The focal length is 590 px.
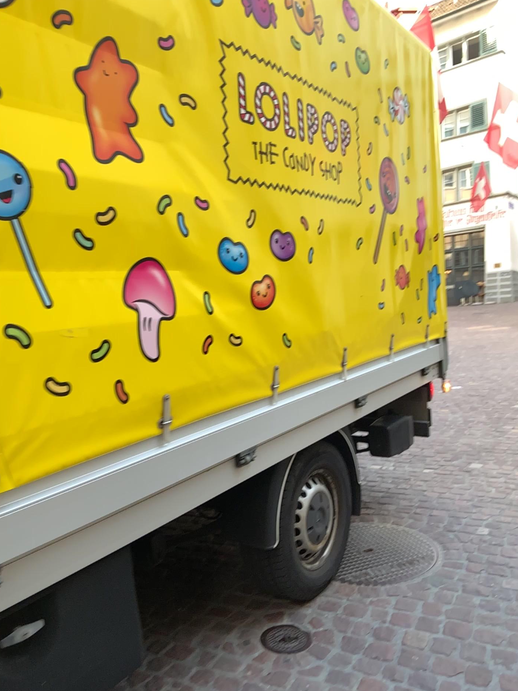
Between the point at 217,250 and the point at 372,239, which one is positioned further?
the point at 372,239

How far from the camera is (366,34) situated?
2.87 m

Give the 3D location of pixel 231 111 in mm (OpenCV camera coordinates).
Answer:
(-92, -768, 1949)

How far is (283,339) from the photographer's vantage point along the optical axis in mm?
2228

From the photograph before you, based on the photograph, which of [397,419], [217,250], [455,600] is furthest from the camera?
[397,419]

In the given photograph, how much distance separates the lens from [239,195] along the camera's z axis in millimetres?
1987

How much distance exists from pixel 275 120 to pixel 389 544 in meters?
2.16

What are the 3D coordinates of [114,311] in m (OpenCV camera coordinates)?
(-0.37, -0.09, 1.52)

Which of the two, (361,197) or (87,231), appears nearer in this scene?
(87,231)

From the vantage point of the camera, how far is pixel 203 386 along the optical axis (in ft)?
6.01

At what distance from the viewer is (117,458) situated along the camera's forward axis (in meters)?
1.55

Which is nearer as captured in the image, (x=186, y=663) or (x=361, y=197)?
(x=186, y=663)

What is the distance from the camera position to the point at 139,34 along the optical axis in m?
1.61

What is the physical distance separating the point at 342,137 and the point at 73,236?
1599mm

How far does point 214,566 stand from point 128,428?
162 cm

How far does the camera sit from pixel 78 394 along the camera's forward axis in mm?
1425

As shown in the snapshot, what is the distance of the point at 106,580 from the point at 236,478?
57cm

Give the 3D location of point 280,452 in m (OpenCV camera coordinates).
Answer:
(0.08, 0.41, 2.27)

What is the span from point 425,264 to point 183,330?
2.34 meters

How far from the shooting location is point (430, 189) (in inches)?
146

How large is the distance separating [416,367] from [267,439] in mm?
1702

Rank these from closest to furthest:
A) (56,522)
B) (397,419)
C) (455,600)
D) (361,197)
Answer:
(56,522) < (455,600) < (361,197) < (397,419)

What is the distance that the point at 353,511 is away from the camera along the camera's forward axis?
3.06m
